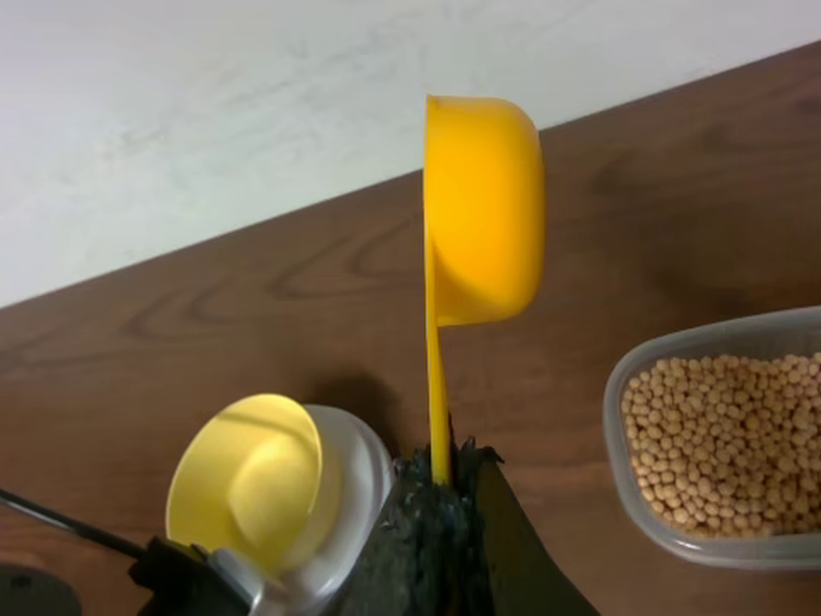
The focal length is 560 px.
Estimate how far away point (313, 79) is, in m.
0.499
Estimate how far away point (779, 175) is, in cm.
42.2
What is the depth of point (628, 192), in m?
0.467
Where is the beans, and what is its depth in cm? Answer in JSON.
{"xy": [780, 435], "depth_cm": 28.2}
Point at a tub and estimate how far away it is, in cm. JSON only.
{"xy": [796, 546], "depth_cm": 24.0}
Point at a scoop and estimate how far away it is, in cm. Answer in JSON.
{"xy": [479, 204], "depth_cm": 10.7}
